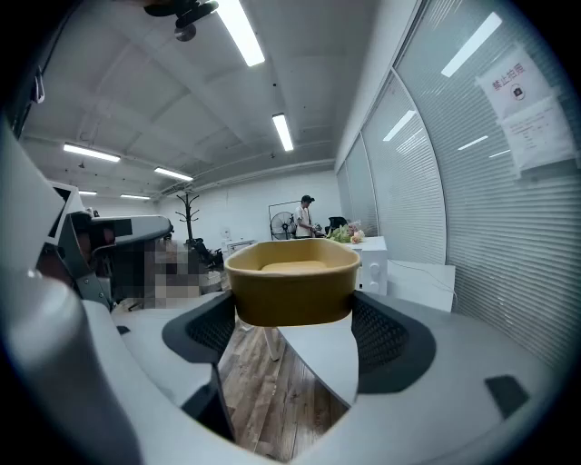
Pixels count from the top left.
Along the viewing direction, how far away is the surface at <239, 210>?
5.00 m.

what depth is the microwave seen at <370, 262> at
0.54 m.

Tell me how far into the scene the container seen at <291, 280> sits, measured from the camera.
0.07 m.

